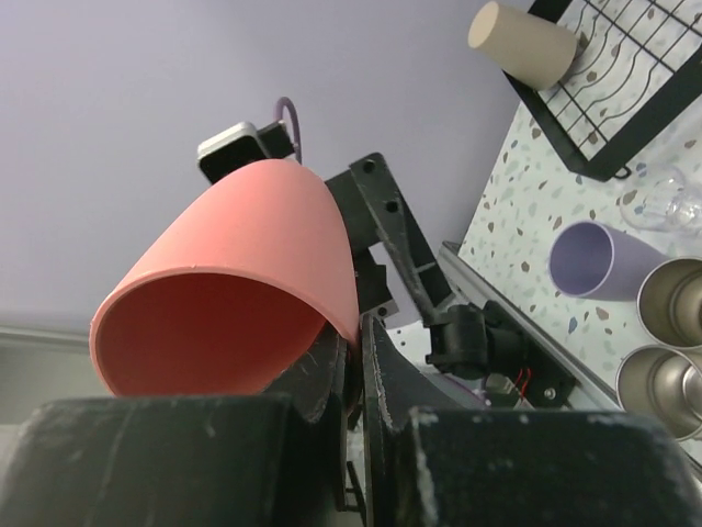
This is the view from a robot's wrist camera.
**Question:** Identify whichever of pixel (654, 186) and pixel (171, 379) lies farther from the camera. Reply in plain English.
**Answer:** Seen from the camera, of pixel (654, 186) and pixel (171, 379) the further one is pixel (654, 186).

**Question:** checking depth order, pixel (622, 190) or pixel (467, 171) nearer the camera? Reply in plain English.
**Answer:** When pixel (622, 190) and pixel (467, 171) are compared by distance to the camera, the closer is pixel (622, 190).

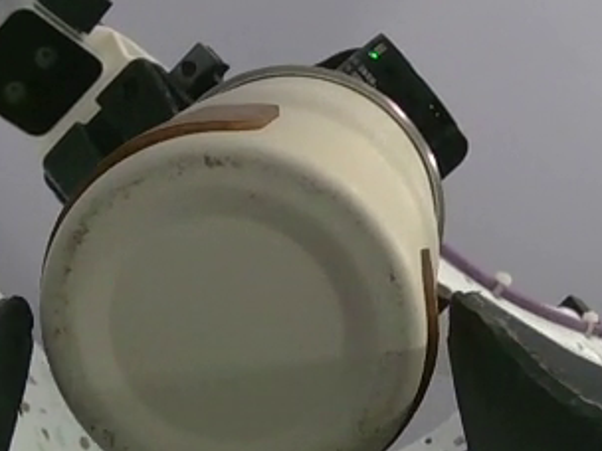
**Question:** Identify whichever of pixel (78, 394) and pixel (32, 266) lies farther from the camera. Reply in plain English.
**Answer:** Seen from the camera, of pixel (78, 394) and pixel (32, 266) the further one is pixel (32, 266).

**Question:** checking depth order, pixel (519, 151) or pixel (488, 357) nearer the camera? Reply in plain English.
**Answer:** When pixel (519, 151) and pixel (488, 357) are compared by distance to the camera, the closer is pixel (488, 357).

